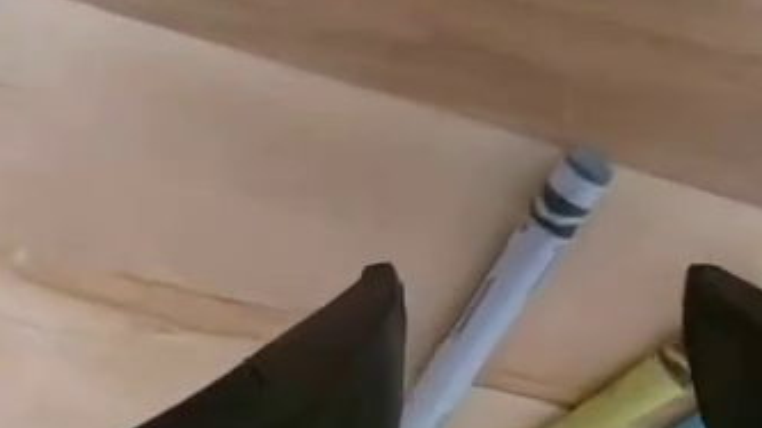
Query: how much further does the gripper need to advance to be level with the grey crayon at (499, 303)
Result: 2.4 centimetres
